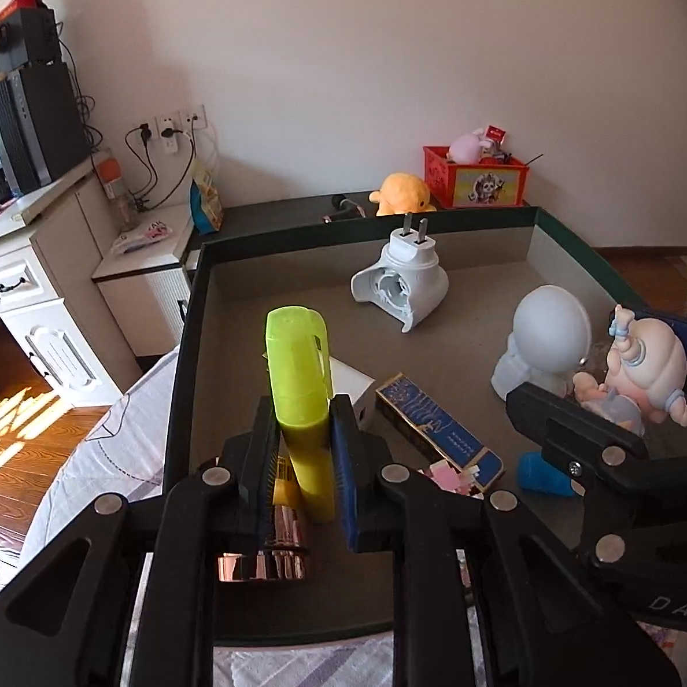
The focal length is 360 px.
To push the yellow highlighter at (296, 333) away from the white charger block at (406, 283), which side of the yellow highlighter at (296, 333) does my hand go on, left or right, from the camera's view? -> Right
With the camera turned upside down around its lens axis, which side of the white round-headed figurine at (550, 338) would the white charger block at (406, 283) be on, right or left? -> Right
With left and right reversed by mistake, which of the yellow highlighter at (296, 333) or the white round-headed figurine at (550, 338) would be picked as 'the one on the left'? -> The white round-headed figurine
